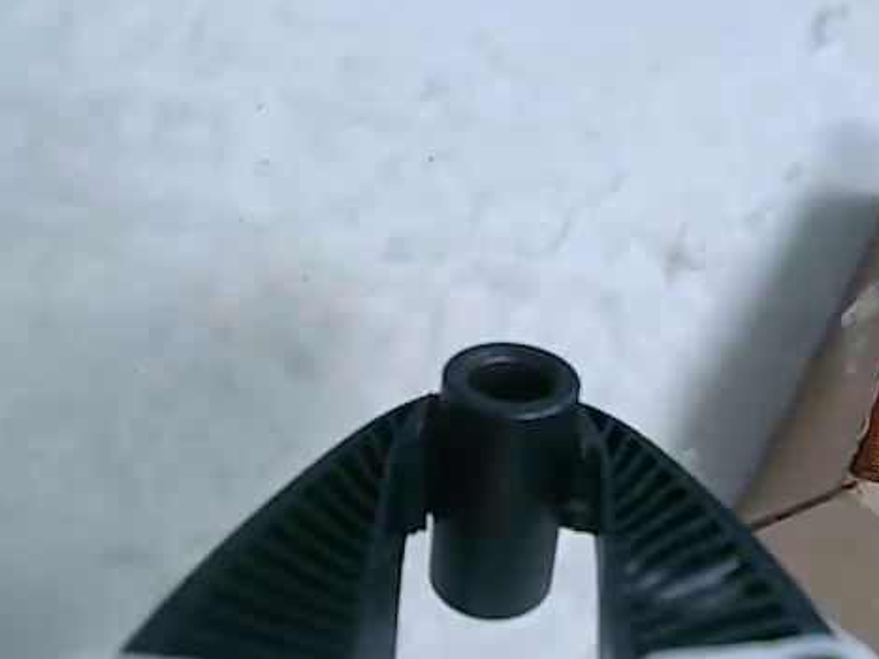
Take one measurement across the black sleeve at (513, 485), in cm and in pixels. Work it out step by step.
True size: about 4.1 cm
Edges: (513, 345), (513, 616)
Apparent size = 616 - 345 = 271 px
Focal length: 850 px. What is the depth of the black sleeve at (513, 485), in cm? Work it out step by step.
Distance = focal length * true size / apparent size = 850 * 4.1 / 271 = 12.9 cm
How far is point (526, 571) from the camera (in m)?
0.129
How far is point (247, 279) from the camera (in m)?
0.218
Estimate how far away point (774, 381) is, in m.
0.246
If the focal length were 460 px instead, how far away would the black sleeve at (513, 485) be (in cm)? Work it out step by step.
Distance = focal length * true size / apparent size = 460 * 4.1 / 271 = 7.0 cm
